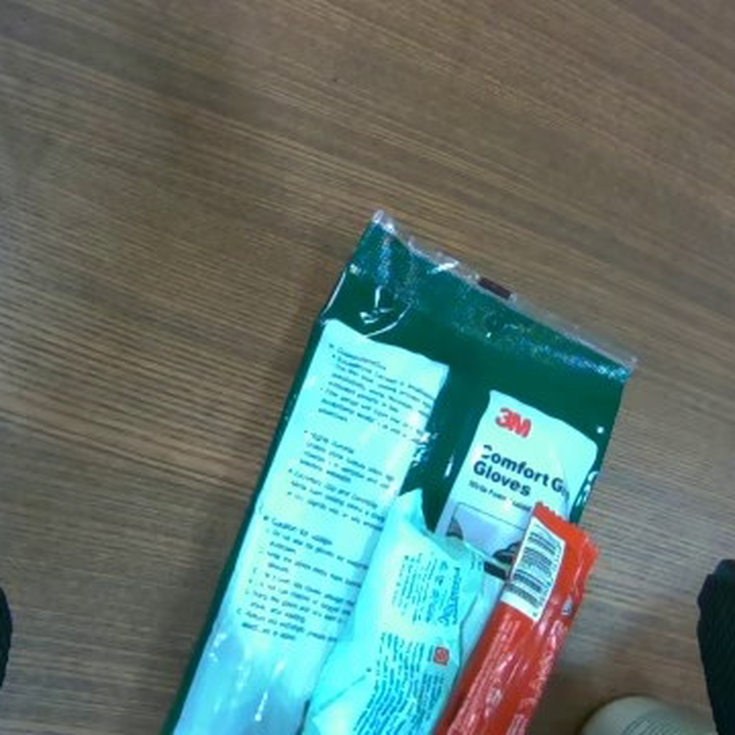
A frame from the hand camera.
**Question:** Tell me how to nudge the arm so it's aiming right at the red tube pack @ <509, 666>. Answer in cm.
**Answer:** right by 5.1, down by 11.0

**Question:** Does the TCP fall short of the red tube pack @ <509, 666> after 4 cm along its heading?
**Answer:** Yes

